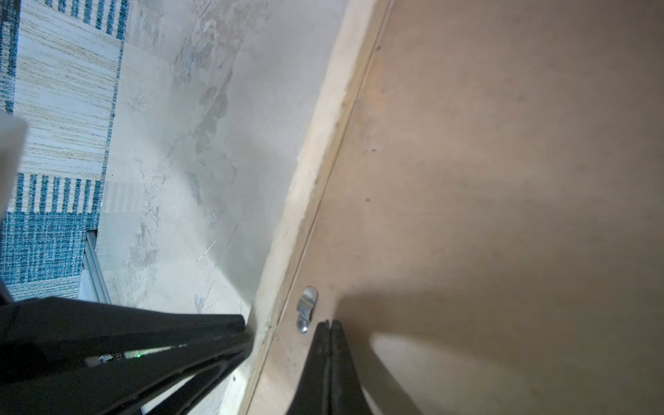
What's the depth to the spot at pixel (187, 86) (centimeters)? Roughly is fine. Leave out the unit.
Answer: 22
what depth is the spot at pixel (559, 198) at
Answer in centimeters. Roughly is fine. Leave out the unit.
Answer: 6
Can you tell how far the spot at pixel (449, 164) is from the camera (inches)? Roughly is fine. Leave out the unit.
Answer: 3
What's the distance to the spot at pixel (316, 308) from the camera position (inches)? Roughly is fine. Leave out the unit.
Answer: 5
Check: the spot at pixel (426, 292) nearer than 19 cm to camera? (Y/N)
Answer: Y
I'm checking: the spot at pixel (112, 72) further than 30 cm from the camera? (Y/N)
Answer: Y
